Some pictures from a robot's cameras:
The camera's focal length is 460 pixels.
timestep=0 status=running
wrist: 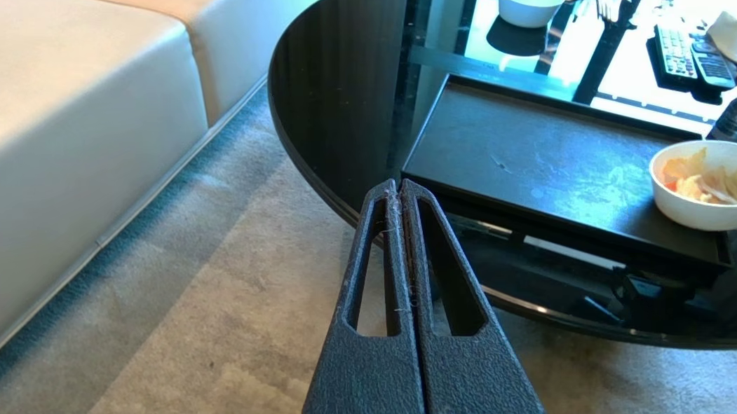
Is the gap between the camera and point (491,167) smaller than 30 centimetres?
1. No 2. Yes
1. No
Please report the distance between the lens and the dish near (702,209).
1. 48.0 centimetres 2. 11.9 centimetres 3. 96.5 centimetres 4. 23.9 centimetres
1. 48.0 centimetres
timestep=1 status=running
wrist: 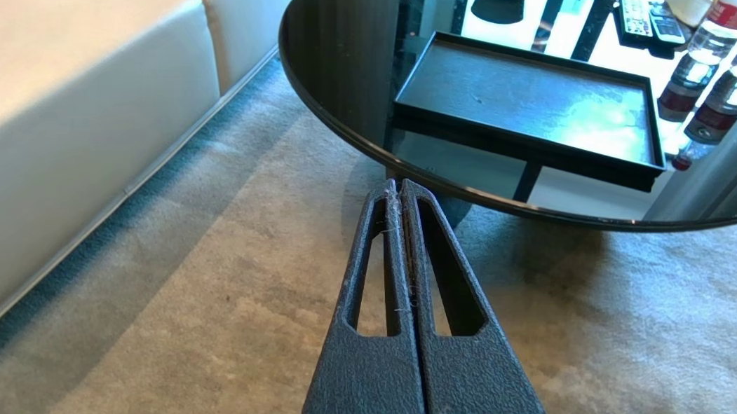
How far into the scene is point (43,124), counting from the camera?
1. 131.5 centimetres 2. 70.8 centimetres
2. 70.8 centimetres
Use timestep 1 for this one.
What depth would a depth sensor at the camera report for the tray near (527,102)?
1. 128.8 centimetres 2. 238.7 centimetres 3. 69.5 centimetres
3. 69.5 centimetres
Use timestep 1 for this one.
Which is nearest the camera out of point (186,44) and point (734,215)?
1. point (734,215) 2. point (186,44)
1. point (734,215)
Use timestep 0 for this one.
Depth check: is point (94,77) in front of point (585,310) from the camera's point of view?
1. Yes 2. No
2. No
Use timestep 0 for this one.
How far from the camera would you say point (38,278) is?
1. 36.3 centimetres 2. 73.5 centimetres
2. 73.5 centimetres
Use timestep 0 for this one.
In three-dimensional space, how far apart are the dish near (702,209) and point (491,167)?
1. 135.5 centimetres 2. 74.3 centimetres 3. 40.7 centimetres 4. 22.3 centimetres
4. 22.3 centimetres
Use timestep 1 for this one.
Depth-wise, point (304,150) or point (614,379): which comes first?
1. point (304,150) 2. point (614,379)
2. point (614,379)
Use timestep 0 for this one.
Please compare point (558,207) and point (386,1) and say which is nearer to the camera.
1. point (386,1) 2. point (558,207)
2. point (558,207)
